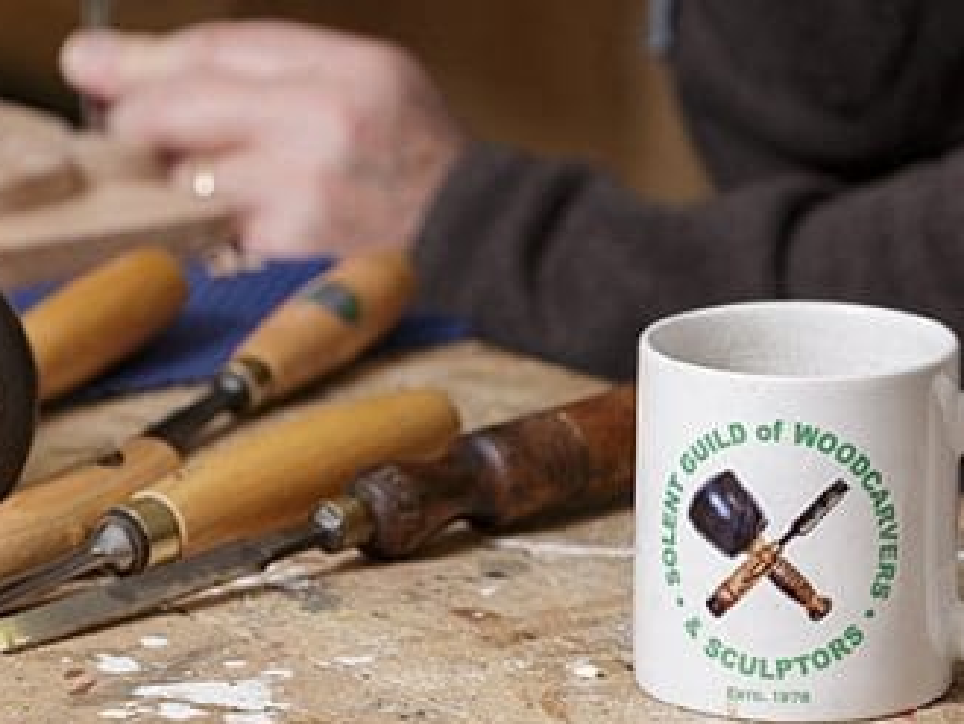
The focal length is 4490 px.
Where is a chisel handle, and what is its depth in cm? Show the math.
Location: (285, 470)
Opposite edges: (142, 529), (452, 403)
Size in the image = sqrt((452 - 142)^2 + (529 - 403)^2) = 335 px
True size: about 8.9 cm
Depth = focal length * true size / size in the image = 4490 * 8.9 / 335 = 119.3 cm
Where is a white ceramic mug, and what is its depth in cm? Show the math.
Location: (821, 514)
Opposite edges: (780, 303), (857, 713)
Size in the image = sqrt((857 - 780)^2 + (713 - 303)^2) = 417 px
True size: about 9.9 cm
Depth = focal length * true size / size in the image = 4490 * 9.9 / 417 = 106.6 cm
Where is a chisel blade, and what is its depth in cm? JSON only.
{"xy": [145, 590], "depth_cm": 113.9}
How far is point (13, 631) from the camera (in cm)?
111.7
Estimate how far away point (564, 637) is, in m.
1.126
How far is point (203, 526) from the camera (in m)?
1.166
